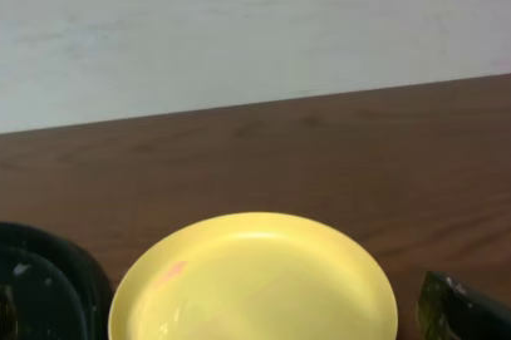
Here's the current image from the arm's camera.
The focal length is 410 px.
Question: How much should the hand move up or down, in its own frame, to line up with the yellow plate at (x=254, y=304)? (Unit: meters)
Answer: down 0.141

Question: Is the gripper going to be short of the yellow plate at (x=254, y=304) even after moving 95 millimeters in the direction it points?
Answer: Yes.

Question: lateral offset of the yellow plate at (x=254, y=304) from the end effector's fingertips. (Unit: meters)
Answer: right 0.034

